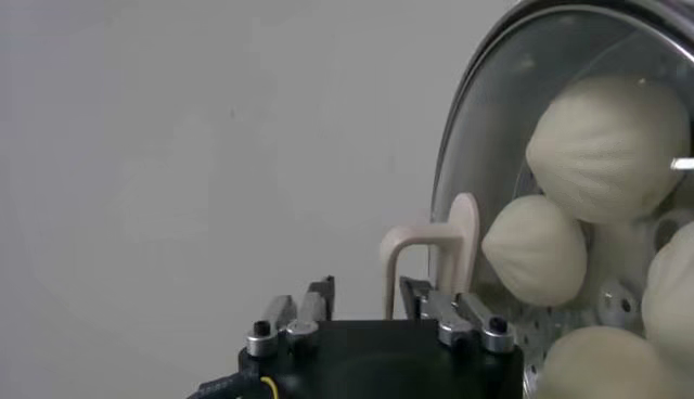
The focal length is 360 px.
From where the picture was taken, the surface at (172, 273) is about 49.7 cm away.
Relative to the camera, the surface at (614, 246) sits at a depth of 20.8 cm.
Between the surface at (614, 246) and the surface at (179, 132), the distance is 49.4 cm.
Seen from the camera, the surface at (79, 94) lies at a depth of 47.9 cm.
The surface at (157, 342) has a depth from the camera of 50.2 cm.
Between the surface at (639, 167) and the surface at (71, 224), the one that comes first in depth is the surface at (639, 167).
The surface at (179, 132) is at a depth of 48.6 cm.
